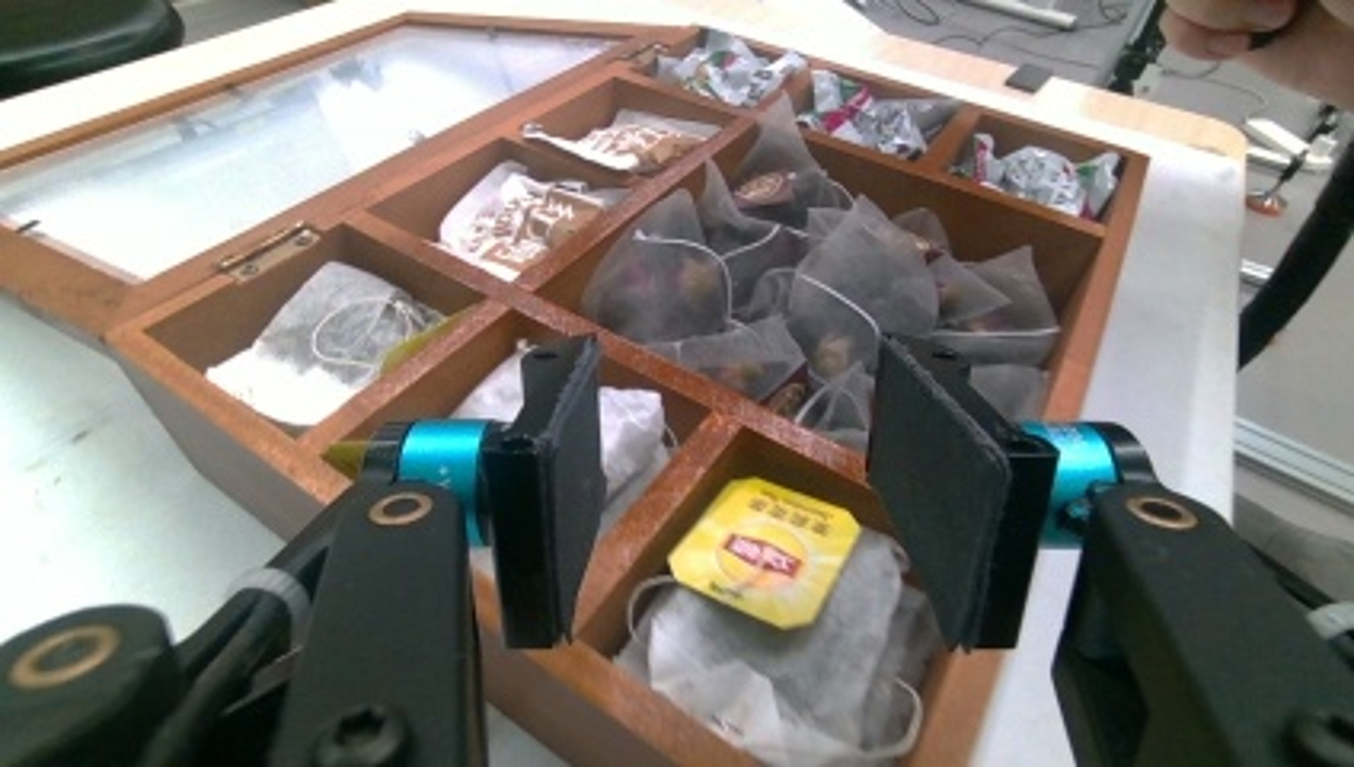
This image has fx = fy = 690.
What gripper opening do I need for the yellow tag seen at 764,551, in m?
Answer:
0.027 meters
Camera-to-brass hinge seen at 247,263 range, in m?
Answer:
0.179 meters
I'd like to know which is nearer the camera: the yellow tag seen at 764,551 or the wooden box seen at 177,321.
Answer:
The yellow tag
